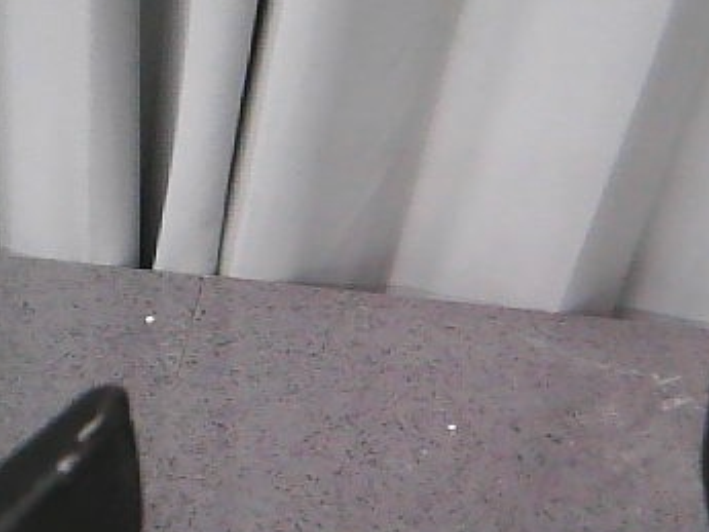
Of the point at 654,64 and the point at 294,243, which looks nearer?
the point at 654,64

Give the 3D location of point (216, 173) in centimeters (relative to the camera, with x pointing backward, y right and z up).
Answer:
(-63.0, -8.5, 5.7)

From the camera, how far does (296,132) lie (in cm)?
60.9

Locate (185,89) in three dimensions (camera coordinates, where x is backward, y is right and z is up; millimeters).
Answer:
(-593, -99, 104)

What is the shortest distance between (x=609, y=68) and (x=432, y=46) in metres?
0.108

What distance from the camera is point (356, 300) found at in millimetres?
675

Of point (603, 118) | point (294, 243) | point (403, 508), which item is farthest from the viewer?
point (294, 243)

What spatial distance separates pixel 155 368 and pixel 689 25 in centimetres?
37.2

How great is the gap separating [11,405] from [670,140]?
1.386 ft

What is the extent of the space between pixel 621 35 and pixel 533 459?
0.249 m

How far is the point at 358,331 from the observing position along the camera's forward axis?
0.652 meters

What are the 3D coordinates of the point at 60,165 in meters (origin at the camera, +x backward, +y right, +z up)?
(-0.630, -0.180, 0.062)

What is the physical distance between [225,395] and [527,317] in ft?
0.697

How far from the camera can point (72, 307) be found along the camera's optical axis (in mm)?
640

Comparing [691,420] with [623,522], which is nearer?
[623,522]

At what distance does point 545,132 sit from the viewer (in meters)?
0.621

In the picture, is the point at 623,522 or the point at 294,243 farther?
the point at 294,243

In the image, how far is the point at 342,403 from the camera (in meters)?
0.603

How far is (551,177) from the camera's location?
25.02 inches

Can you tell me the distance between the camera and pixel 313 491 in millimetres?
552

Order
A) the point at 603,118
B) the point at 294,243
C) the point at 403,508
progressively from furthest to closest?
the point at 294,243 > the point at 603,118 > the point at 403,508

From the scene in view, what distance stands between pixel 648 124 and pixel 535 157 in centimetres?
7.2

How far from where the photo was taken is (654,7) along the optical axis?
0.556 metres
